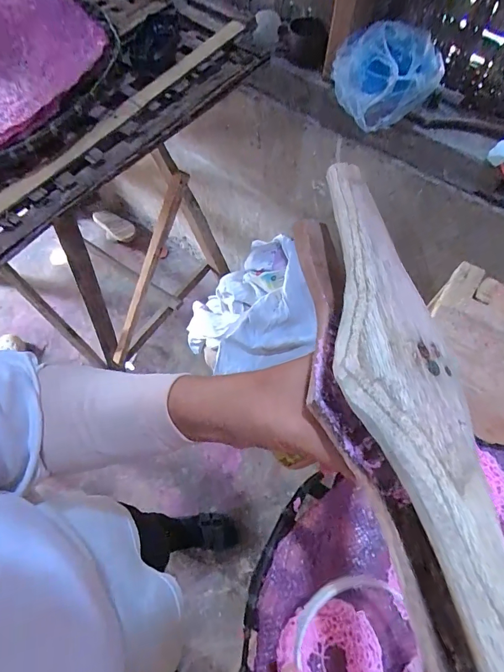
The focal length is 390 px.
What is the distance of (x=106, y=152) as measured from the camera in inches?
19.89

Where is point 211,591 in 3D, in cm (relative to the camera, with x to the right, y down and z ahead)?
(-11.7, 73.6, 113.6)

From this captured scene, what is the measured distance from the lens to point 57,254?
5.329 feet

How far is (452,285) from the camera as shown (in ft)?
1.577

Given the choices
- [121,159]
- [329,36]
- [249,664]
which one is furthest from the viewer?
[329,36]

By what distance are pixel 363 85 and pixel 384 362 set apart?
67.5 centimetres

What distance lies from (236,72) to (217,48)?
4.1 centimetres

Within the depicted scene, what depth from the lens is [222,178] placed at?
1.164 m

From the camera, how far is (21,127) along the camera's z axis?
448 millimetres

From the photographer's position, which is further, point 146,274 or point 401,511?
point 146,274

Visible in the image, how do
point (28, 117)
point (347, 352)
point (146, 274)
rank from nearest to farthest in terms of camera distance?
point (347, 352)
point (28, 117)
point (146, 274)

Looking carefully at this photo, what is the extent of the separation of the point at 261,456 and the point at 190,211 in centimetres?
77.4

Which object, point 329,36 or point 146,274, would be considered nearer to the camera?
point 329,36

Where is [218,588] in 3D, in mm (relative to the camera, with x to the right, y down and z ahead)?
(-97, 728, 1139)

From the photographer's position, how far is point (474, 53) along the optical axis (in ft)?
2.257

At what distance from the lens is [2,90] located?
47.6cm

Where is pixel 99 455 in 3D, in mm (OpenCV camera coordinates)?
(-120, 94, 310)

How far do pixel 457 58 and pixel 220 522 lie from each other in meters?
1.244

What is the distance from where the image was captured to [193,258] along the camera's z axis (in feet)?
5.365

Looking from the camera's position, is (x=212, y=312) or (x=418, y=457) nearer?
(x=418, y=457)

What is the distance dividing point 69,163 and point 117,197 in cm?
121.6

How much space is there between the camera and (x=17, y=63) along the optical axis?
1.603ft

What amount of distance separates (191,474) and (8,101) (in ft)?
3.574
